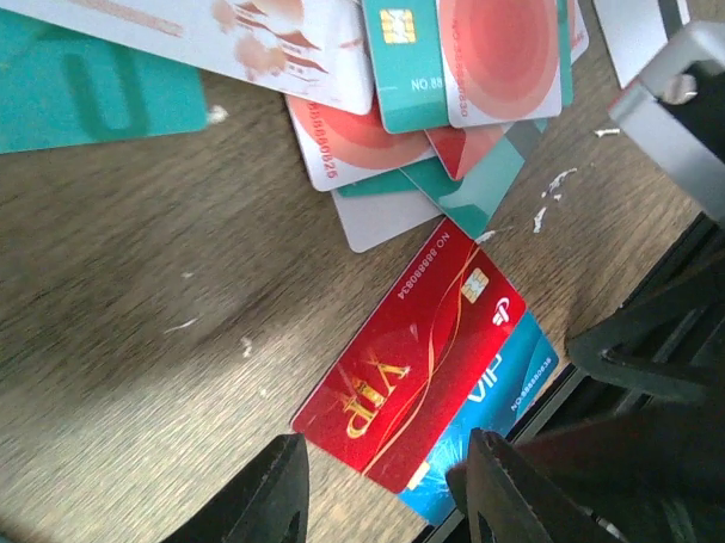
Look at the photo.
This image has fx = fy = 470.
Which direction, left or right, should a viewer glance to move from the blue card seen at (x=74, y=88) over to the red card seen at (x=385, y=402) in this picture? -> Right.
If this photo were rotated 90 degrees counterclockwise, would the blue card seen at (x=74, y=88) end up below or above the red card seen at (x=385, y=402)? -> Below.
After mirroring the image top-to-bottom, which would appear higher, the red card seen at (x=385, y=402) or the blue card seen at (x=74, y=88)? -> The red card.
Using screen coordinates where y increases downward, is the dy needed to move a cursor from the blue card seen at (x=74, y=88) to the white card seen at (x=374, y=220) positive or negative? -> Positive.
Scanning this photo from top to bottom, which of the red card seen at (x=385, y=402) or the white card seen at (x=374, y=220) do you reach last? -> The red card.
